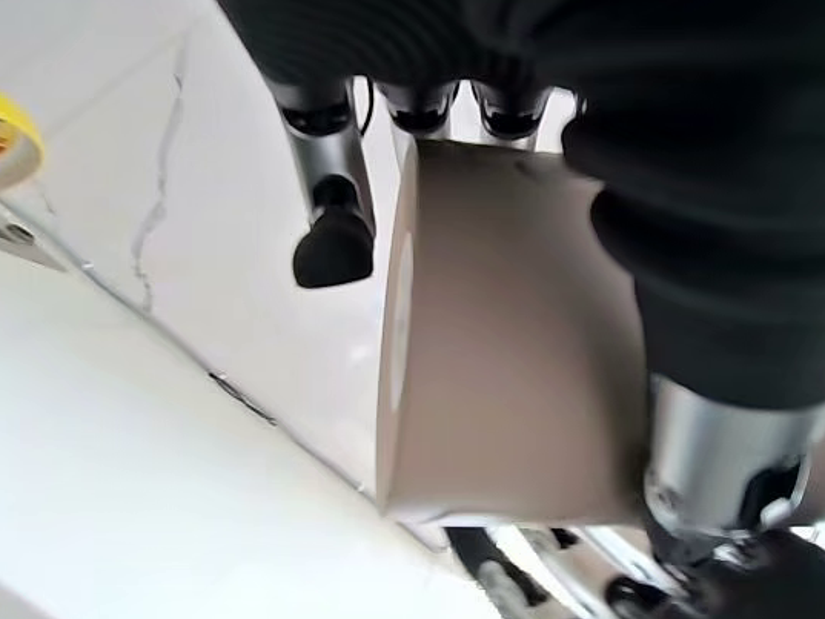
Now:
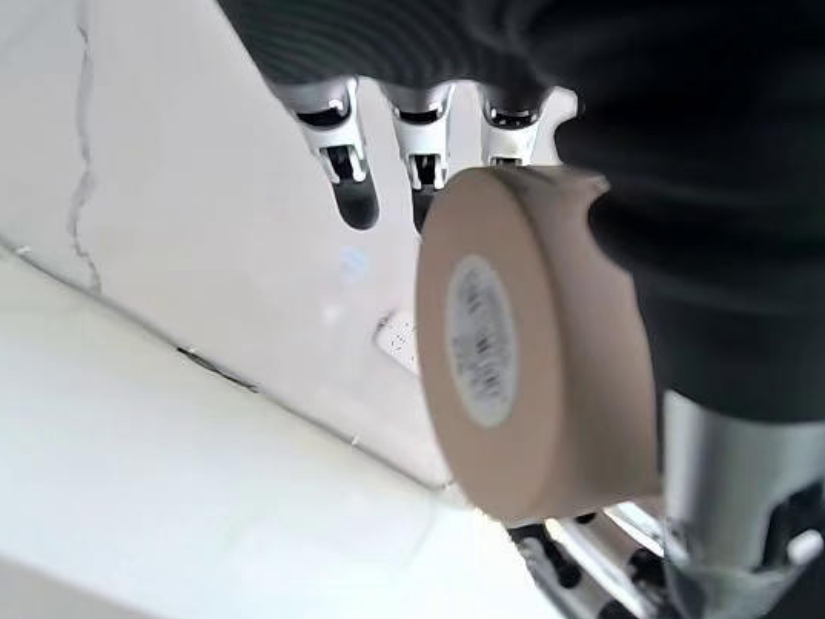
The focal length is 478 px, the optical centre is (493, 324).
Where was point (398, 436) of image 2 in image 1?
hidden
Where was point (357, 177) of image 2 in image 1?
moved
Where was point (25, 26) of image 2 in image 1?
[127, 71]
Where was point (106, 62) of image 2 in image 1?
[194, 109]
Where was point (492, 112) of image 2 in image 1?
on the gripper
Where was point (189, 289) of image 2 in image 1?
[230, 318]
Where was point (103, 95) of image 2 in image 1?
[186, 137]
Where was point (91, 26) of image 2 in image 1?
[185, 77]
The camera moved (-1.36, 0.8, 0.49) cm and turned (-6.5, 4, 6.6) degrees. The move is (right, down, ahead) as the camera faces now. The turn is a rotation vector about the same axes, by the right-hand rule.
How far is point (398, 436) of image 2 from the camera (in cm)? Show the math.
Same point in image 1: hidden, so can't triangulate
Estimated depth ≈ 75.4 cm
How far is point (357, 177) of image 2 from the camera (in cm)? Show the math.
Same point in image 1: it moved, so can't triangulate
Estimated depth ≈ 14.9 cm
